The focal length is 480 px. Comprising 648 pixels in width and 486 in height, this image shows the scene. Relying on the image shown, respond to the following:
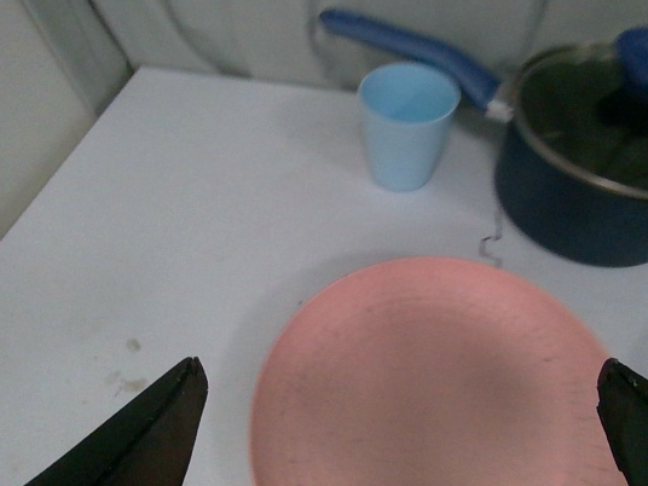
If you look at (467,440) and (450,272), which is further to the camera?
(450,272)

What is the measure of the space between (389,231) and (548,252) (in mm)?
127

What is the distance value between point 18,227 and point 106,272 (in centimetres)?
10.0

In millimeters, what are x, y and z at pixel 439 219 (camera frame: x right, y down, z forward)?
(97, -20, 401)

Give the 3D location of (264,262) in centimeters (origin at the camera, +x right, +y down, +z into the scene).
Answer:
(-4.7, 1.6, 38.4)

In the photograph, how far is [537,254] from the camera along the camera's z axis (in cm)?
37.5

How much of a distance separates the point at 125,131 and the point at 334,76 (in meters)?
0.21

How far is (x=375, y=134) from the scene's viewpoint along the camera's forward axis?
374 mm

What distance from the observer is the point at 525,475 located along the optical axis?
0.27 meters

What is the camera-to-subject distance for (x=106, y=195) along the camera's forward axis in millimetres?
437

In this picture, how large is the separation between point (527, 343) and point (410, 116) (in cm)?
20.6

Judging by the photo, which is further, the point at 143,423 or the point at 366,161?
the point at 366,161

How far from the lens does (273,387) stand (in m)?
0.30

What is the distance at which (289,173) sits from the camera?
440 mm

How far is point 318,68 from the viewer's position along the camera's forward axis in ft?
1.57

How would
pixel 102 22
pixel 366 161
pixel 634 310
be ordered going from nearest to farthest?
1. pixel 634 310
2. pixel 366 161
3. pixel 102 22

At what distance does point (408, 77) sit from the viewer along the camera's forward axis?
0.39 meters

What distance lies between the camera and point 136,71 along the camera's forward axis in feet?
1.80

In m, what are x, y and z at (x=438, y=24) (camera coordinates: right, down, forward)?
(0.095, -0.181, 0.401)

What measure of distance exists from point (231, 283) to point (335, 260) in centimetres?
8.2

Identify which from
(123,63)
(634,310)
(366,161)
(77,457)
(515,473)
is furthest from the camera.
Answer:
(123,63)

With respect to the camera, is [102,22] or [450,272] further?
[102,22]
